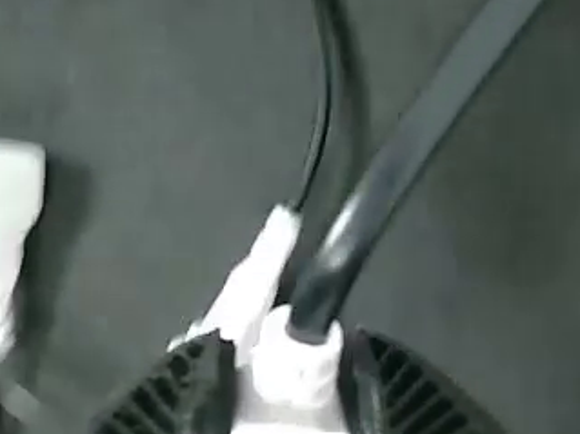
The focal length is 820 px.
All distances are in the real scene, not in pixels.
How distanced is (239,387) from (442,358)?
9.3 centimetres

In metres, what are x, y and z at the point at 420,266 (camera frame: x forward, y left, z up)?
(0.207, -0.033, -0.012)

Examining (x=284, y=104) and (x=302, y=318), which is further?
(x=284, y=104)

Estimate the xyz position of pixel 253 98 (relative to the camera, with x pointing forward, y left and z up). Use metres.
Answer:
(0.222, 0.010, 0.032)

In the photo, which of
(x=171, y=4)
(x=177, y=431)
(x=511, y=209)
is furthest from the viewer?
(x=171, y=4)

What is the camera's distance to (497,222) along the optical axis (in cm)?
19.9

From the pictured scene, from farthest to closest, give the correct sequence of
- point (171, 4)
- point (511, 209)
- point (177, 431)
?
point (171, 4) > point (511, 209) > point (177, 431)

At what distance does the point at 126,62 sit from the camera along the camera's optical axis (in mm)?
238

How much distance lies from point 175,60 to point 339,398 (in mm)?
132

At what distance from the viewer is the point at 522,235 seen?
19.7 centimetres

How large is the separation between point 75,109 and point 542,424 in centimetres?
15.6

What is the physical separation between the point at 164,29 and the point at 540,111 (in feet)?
0.344

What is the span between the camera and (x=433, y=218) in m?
0.205

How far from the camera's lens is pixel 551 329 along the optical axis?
0.195 m

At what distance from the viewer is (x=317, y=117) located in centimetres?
21.3

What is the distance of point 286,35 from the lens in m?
0.217

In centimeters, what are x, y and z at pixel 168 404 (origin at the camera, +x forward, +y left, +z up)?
(11.2, 1.7, -2.5)

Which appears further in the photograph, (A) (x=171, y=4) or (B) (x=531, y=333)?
(A) (x=171, y=4)

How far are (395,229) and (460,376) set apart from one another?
0.041 metres

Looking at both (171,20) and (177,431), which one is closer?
(177,431)

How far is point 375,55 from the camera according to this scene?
0.683 ft

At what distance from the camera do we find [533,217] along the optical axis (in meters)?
0.195

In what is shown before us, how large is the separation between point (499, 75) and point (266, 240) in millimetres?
69
